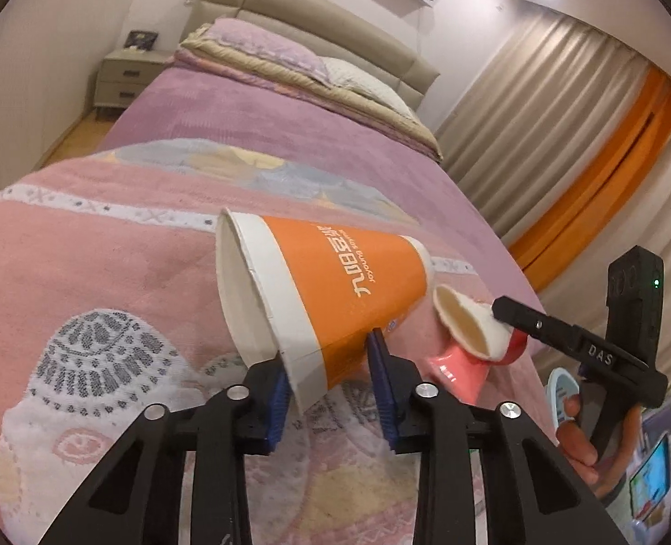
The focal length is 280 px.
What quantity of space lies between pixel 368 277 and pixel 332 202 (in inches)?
6.19

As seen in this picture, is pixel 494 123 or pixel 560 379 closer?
pixel 560 379

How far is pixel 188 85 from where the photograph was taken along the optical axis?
0.75 meters

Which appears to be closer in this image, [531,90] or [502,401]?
[502,401]

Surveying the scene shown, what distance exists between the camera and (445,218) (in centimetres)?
102.7

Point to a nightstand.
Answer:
[124, 77]

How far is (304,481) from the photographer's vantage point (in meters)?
0.11

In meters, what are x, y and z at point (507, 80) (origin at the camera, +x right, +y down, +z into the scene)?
(1.480, -1.639, 1.639)

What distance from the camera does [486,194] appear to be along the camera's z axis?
1923 mm

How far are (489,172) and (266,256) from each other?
234.0 centimetres

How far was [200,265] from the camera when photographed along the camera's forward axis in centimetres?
14.6

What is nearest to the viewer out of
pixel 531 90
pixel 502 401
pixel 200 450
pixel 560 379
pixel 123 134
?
pixel 200 450

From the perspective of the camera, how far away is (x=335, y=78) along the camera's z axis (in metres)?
1.24

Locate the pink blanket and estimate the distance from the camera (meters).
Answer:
[106, 287], 0.107 meters

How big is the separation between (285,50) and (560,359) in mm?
2431

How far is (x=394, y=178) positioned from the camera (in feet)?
3.32

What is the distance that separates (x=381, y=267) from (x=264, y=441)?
89 millimetres

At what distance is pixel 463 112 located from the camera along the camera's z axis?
209.5 cm

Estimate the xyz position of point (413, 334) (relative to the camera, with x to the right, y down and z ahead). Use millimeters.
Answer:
(58, 46, 202)
